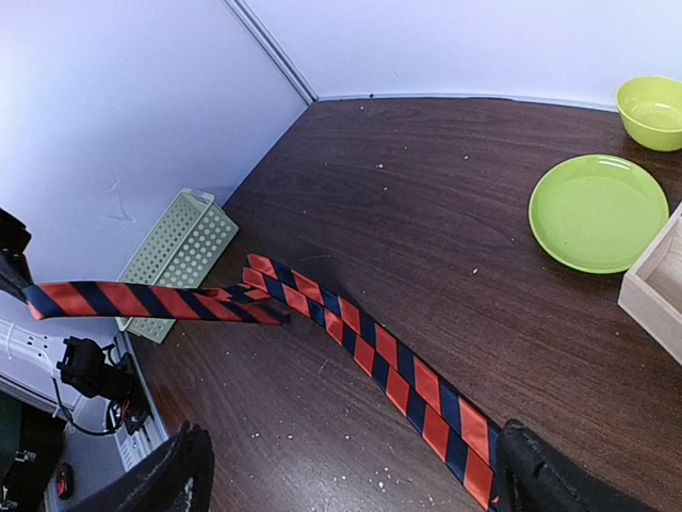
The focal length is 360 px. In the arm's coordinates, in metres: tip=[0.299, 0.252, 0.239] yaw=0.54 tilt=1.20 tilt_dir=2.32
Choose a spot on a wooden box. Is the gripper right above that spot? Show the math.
Wooden box: pixel (650, 298)
Spot straight below the gripper: (487, 481)
Gap right in the picture: about 0.162 m
Gap up in the picture: about 0.087 m
Picture right, in the arm's axes = (cos(yaw), sin(yaw)) = (cos(0.54), sin(0.54)) = (0.858, 0.514)
Picture up, in the arm's axes = (-sin(yaw), cos(yaw)) = (-0.514, 0.858)
Move = gap right * picture right + gap up * picture up = 0.162 * (0.858, 0.514) + 0.087 * (-0.514, 0.858) = (0.094, 0.158) m
New position = tip + move = (0.299, 0.252) + (0.094, 0.158) = (0.393, 0.410) m
Length of the move = sqrt(0.094^2 + 0.158^2) = 0.184 m
Lined up (within 0.02 m)? 0.184 >= 0.02, so no
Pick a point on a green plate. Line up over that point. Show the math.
Green plate: pixel (598, 208)
Spot straight below the gripper: (487, 481)
Gap right in the picture: about 0.178 m
Gap up in the picture: about 0.217 m
Picture right, in the arm's axes = (cos(yaw), sin(yaw)) = (cos(0.54), sin(0.54)) = (0.858, 0.514)
Picture up, in the arm's axes = (-sin(yaw), cos(yaw)) = (-0.514, 0.858)
Move = gap right * picture right + gap up * picture up = 0.178 * (0.858, 0.514) + 0.217 * (-0.514, 0.858) = (0.041, 0.278) m
New position = tip + move = (0.299, 0.252) + (0.041, 0.278) = (0.340, 0.530) m
Length of the move = sqrt(0.041^2 + 0.278^2) = 0.281 m
Lined up before moving (within 0.02 m)? 0.281 >= 0.02, so no
